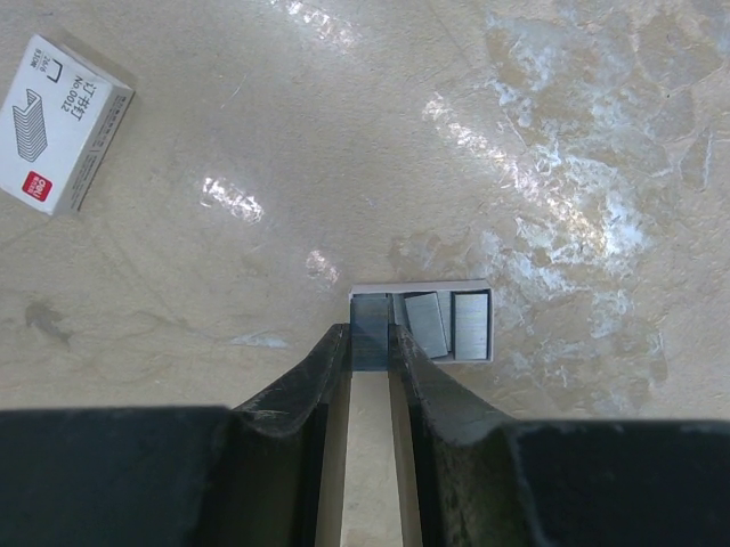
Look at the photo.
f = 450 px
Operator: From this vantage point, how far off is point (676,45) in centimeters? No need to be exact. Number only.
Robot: 15
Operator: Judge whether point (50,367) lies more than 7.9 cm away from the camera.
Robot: yes
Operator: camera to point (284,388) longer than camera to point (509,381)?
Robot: no
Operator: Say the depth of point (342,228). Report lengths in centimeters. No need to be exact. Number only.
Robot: 17
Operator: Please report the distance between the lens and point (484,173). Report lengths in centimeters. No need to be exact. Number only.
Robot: 17
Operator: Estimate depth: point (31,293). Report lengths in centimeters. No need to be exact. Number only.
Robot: 19
